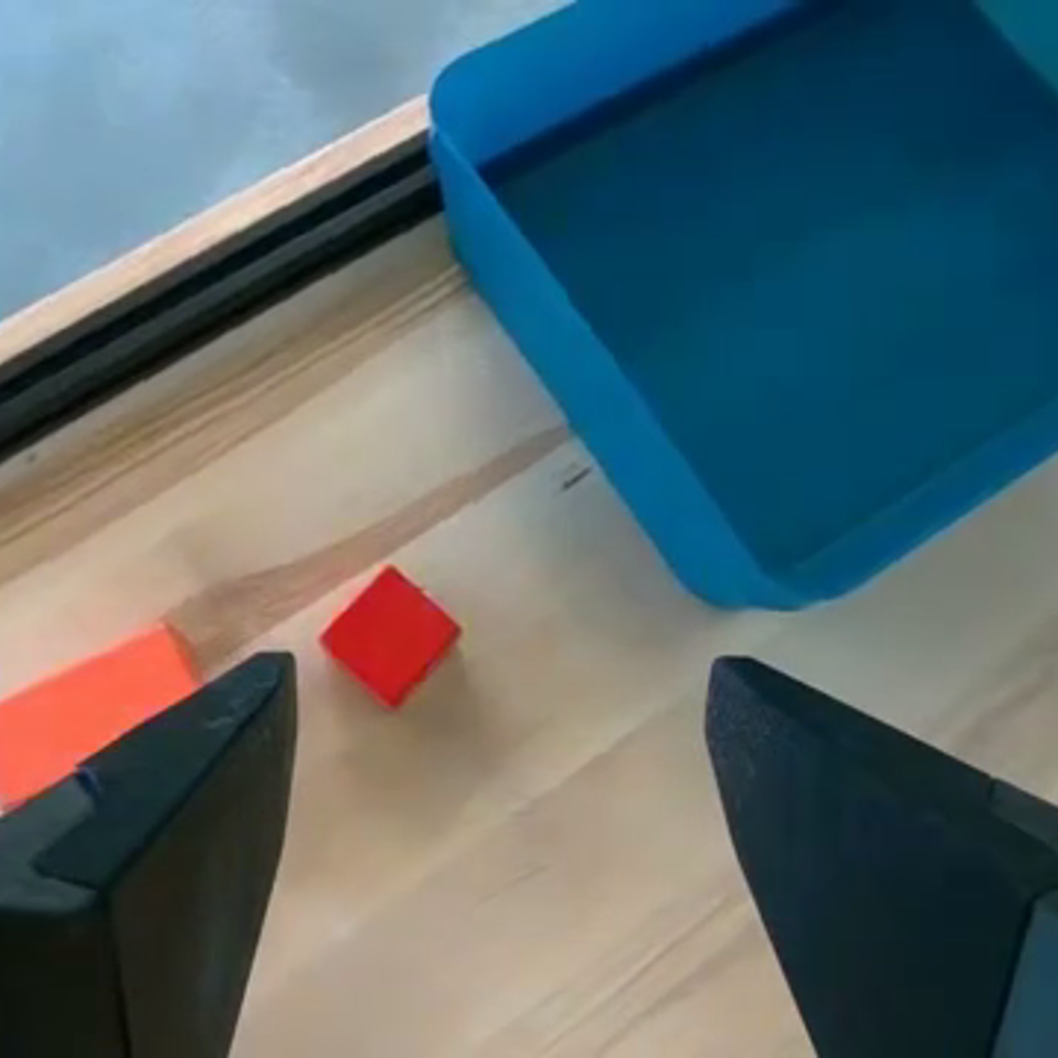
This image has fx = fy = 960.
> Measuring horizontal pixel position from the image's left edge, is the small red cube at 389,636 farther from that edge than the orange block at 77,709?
yes
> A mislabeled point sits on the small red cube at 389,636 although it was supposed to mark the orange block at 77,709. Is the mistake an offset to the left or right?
right
